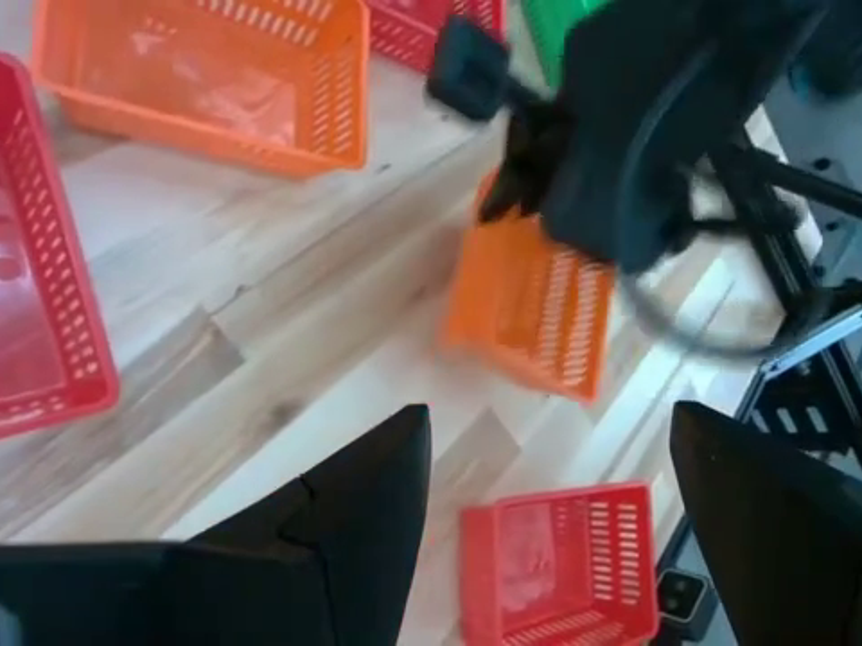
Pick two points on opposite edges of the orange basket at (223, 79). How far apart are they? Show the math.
True size ~ 15.4 cm
Edges: (47, 87), (365, 87)
Apparent size = 365 - 47 = 318 px
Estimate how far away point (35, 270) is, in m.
0.276
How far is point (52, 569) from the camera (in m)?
0.036
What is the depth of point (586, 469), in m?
0.495
